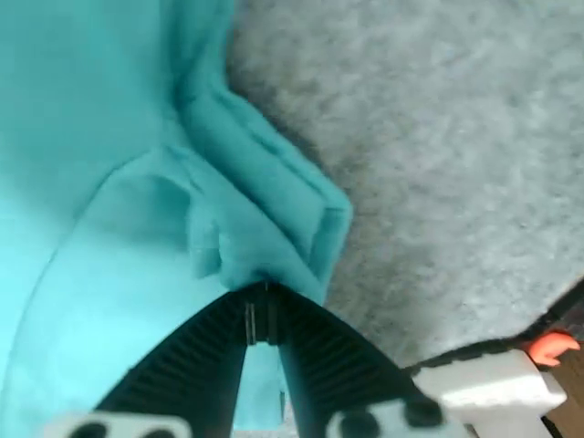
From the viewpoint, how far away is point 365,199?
13.2cm

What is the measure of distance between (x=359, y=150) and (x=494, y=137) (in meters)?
0.04

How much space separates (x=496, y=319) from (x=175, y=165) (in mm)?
157

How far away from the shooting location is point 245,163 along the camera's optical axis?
0.11 metres

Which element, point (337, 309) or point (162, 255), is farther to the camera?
point (337, 309)

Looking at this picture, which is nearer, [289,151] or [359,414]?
[359,414]

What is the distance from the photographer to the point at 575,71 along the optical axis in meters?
0.12

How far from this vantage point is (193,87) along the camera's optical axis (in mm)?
96

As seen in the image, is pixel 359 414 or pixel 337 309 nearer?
pixel 359 414

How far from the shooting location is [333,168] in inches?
4.79

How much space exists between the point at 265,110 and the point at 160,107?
0.086ft

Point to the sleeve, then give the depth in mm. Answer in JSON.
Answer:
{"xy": [282, 182], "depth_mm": 113}

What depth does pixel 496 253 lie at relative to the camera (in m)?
0.16

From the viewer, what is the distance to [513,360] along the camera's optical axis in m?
0.20

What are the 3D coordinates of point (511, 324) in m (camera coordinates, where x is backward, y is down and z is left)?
(-0.190, 0.048, -0.101)

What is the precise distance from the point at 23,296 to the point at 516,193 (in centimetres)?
16.2

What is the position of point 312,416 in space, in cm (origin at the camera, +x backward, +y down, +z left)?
(-8.1, 3.9, -0.4)

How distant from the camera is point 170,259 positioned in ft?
0.40
